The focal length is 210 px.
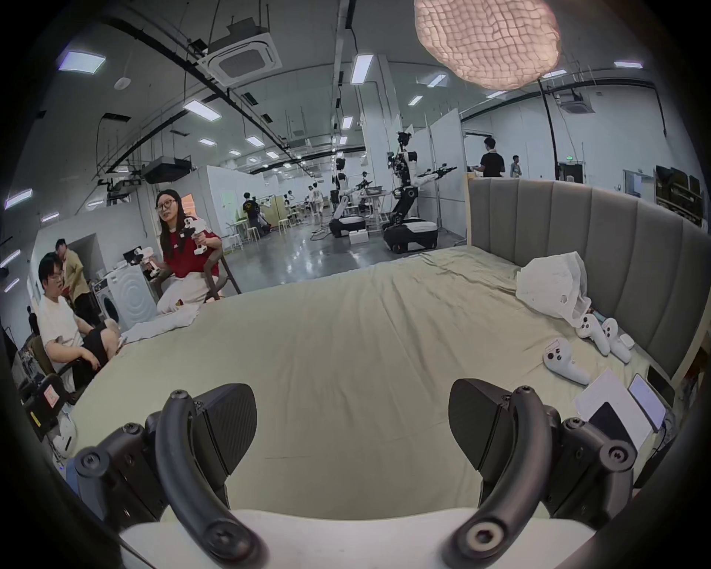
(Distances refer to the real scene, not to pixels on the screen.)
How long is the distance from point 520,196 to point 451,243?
215.1 centimetres

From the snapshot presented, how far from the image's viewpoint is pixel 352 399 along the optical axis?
1.184ft

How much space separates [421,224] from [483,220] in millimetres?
1734

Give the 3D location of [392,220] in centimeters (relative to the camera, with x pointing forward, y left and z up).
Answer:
(260.9, -47.2, 83.9)

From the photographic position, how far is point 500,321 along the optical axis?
0.46 metres

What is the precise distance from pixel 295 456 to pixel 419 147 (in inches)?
165.83

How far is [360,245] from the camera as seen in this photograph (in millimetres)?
3264

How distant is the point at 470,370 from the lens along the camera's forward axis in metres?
0.36

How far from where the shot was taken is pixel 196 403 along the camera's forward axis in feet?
0.20

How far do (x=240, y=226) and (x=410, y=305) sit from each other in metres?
6.69

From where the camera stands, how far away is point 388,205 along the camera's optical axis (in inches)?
193.45

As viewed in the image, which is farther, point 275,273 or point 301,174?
point 301,174

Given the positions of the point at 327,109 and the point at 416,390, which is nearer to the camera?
the point at 416,390

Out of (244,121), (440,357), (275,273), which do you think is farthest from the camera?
(244,121)

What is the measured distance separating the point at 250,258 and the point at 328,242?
1789 millimetres

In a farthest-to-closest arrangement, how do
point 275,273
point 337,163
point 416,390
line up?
1. point 337,163
2. point 275,273
3. point 416,390

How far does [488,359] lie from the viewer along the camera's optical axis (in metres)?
0.37

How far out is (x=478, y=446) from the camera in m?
0.06

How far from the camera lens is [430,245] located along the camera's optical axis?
2.54 meters

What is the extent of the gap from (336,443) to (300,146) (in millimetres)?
8054

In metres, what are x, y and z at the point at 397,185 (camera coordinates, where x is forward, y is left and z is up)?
(2.575, -0.552, 1.325)

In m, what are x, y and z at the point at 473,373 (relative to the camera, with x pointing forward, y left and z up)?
(0.352, -0.234, -0.175)

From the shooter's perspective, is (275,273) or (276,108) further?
(276,108)
